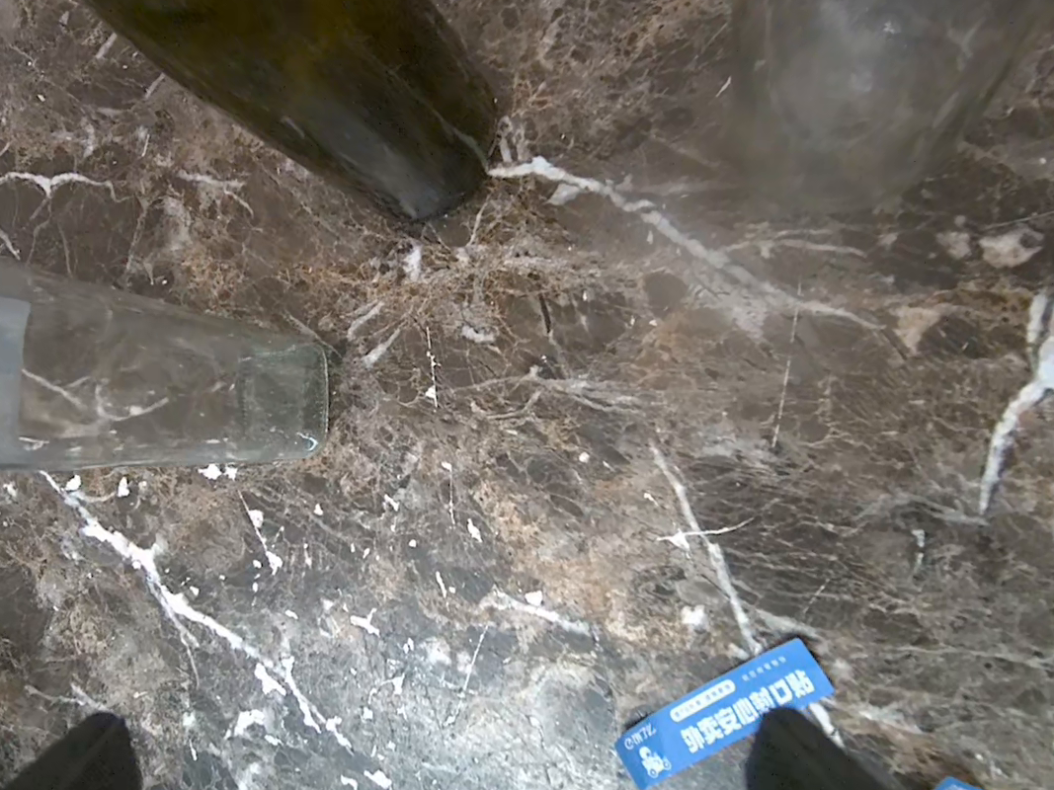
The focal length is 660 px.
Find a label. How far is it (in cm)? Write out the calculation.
Pixel: (717, 715)
Edges: (623, 762), (817, 664)
Apparent size = √((817 − 623)² + (762 − 664)²) = 217 px
Real size ≈ 7.8 cm
Depth = focal length × real size ÷ apparent size = 660 × 7.8 ÷ 217 = 23.7 cm
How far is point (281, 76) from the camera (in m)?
0.191
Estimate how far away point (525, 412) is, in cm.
28.4
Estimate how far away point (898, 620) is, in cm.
22.6
